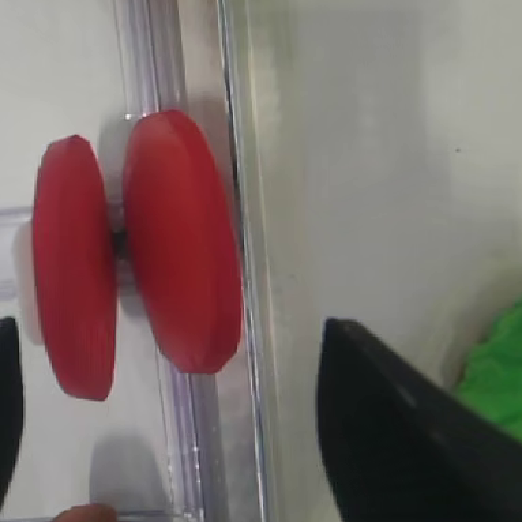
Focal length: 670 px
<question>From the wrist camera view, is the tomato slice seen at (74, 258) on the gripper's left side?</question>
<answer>Yes.</answer>
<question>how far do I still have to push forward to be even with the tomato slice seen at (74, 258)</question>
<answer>About 5.6 cm.</answer>
